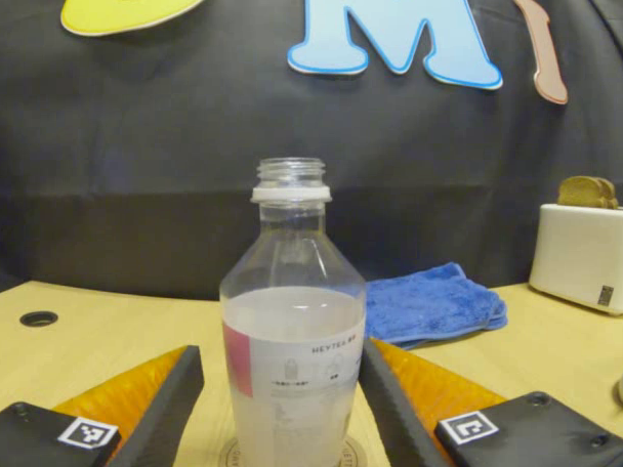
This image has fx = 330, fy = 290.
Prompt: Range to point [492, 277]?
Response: 50.0 centimeters

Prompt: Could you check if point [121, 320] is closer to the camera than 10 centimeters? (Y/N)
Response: N

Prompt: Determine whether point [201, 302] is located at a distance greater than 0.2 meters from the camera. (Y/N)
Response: Y

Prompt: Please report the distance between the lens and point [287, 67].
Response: 41.3 centimeters

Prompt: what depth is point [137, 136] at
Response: 41.0 centimeters

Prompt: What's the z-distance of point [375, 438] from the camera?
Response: 16.1 centimeters

